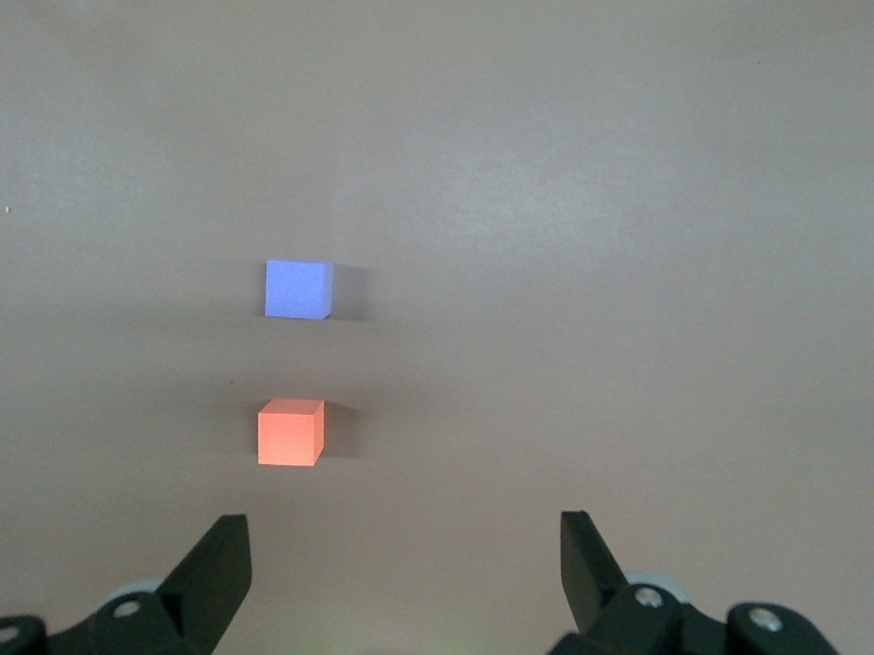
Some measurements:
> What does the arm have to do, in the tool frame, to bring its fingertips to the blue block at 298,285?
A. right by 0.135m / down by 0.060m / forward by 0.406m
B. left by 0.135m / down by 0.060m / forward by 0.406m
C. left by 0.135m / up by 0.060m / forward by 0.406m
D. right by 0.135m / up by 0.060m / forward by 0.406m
C
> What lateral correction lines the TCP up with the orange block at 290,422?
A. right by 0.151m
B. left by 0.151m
B
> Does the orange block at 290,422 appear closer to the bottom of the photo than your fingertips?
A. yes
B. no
B
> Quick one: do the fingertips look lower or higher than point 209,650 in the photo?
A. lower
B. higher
B
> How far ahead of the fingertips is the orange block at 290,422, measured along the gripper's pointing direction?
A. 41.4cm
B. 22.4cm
A
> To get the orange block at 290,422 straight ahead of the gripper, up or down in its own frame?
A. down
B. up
A
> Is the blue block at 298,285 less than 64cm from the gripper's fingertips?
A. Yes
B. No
A
